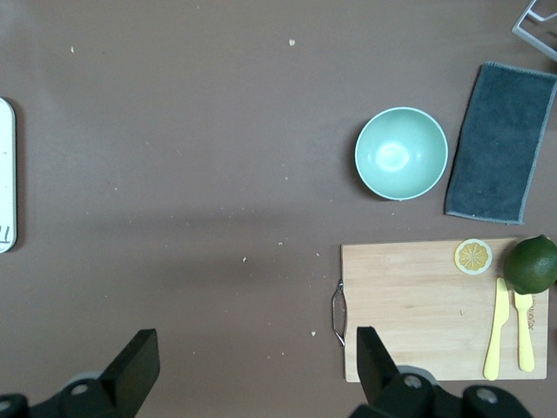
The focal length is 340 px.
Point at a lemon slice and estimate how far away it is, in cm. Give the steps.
Location: (473, 254)
Edge pixels: (457, 248), (489, 264)
Size in pixels = sqrt((489 - 457)^2 + (264 - 248)^2) = 36 px
Real size: about 5.9 cm
Distance from the camera = focal length * real size / size in pixels = 340 * 5.9 / 36 = 55.7 cm
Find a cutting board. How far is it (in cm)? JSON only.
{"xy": [430, 309], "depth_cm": 54.5}
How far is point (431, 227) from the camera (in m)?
0.546
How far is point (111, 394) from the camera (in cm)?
11.0
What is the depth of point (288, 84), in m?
0.534
